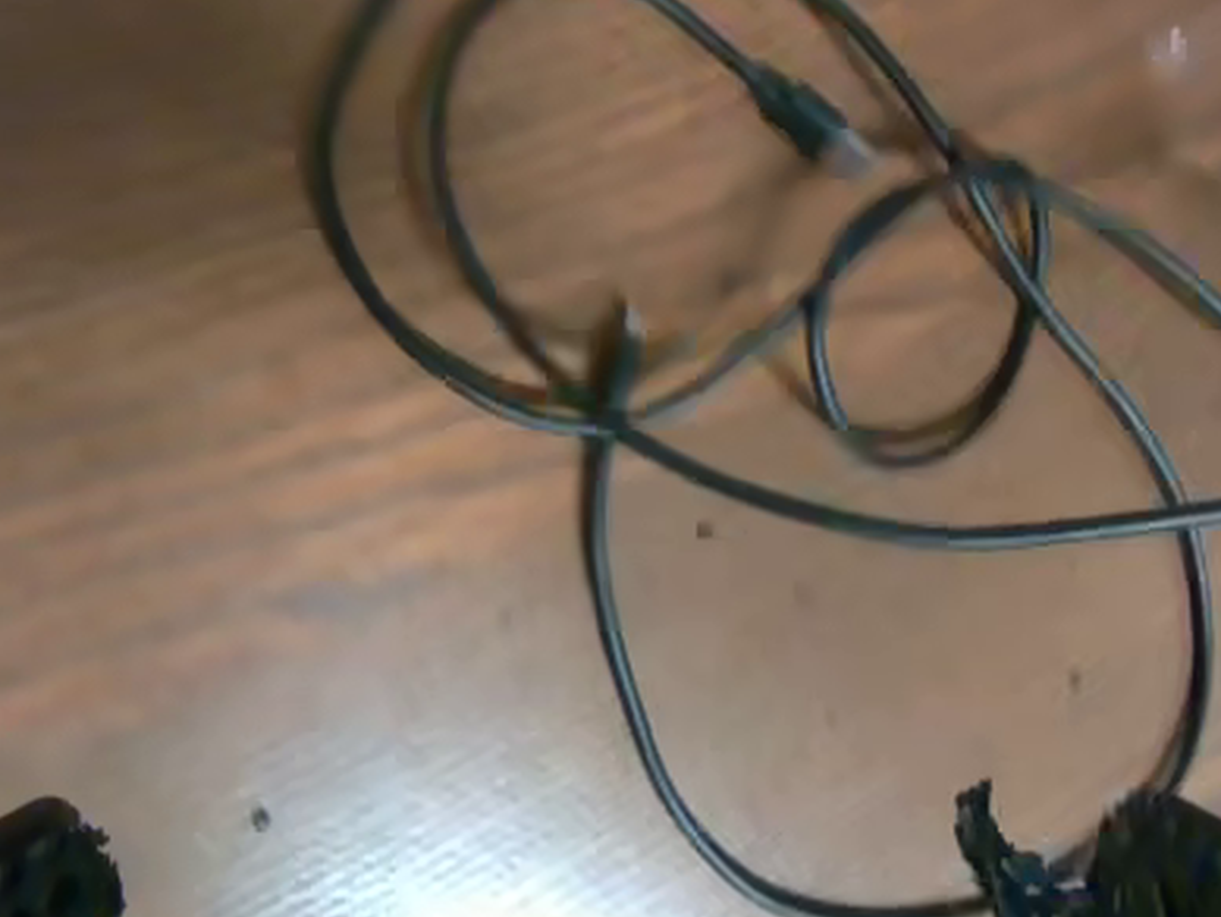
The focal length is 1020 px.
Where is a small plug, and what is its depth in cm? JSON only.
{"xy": [795, 105], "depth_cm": 27.5}
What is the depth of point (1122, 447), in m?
0.313
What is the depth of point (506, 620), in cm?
25.1
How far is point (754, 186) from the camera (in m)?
0.274
